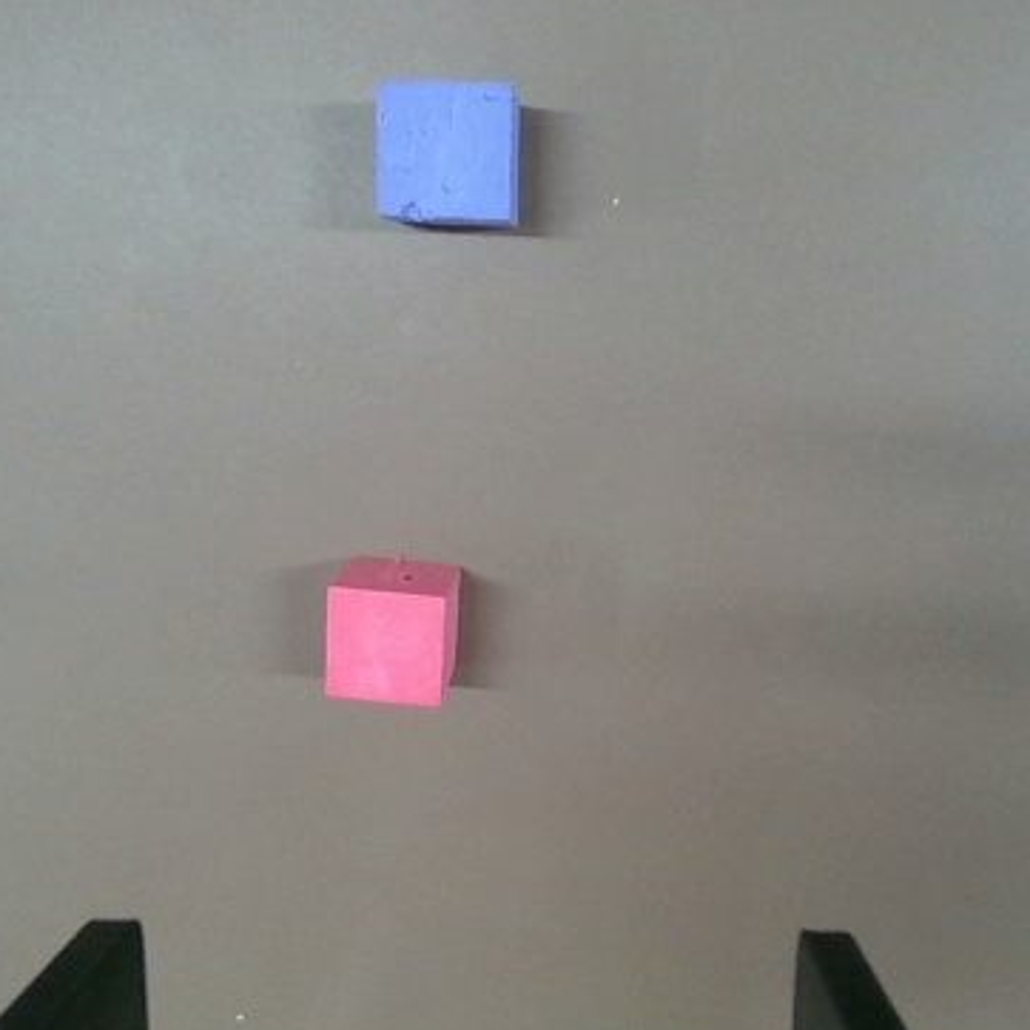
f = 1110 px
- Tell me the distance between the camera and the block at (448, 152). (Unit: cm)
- Around 49.6 cm.
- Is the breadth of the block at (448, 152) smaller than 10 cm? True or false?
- True.
